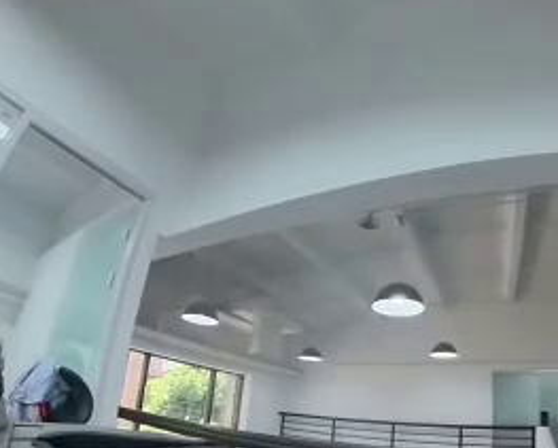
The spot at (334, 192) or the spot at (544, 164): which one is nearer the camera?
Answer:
The spot at (544, 164), by the look of it.
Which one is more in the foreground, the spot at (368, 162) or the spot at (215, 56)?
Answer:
The spot at (368, 162) is nearer the lens.
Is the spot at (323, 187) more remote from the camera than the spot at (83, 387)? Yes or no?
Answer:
yes
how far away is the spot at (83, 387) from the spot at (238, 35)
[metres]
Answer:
Roughly 2.60 m in a straight line.
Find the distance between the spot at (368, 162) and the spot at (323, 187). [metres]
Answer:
I'd say 0.25 m.
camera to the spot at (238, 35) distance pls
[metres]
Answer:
2.57 m.
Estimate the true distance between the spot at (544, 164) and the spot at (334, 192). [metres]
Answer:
0.96 m or so.
